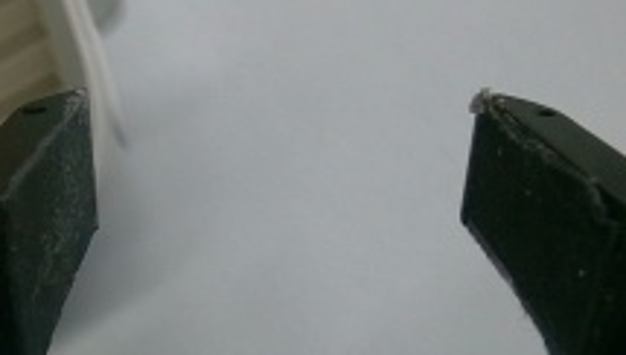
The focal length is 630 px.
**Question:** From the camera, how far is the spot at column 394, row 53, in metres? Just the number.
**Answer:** 0.242

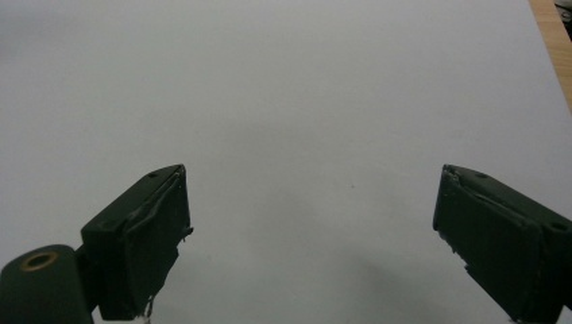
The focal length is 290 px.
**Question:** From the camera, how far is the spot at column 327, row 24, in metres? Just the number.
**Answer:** 0.230

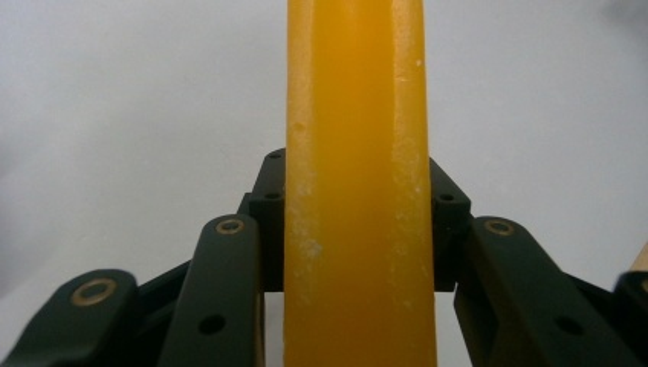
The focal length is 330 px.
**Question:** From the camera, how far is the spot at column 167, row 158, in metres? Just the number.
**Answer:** 0.172

